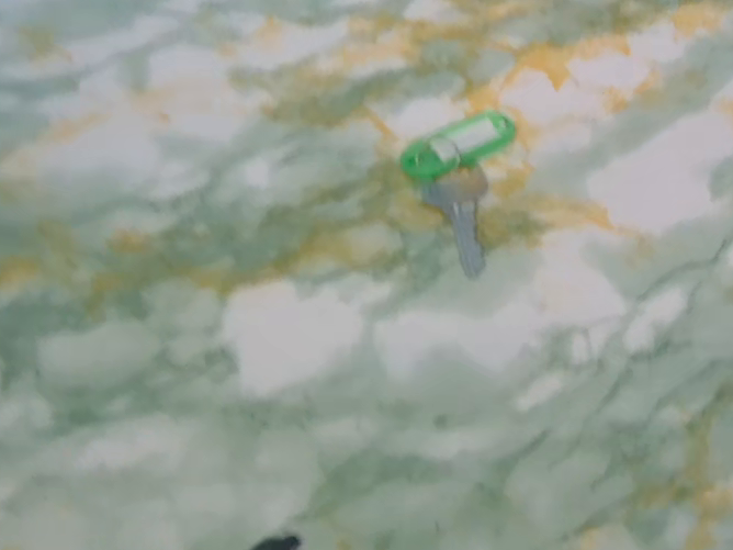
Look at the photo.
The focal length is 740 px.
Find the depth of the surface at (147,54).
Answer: Approximately 38.5 centimetres.
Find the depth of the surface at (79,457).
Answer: Approximately 27.5 centimetres.
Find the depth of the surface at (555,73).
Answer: Approximately 32.5 centimetres.
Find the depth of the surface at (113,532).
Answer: Approximately 25.8 centimetres.
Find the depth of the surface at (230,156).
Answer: Approximately 33.6 centimetres.
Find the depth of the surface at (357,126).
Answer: Approximately 33.1 centimetres.
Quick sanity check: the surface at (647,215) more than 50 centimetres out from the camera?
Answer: no
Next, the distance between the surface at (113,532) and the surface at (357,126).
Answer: They're about 15.5 centimetres apart.
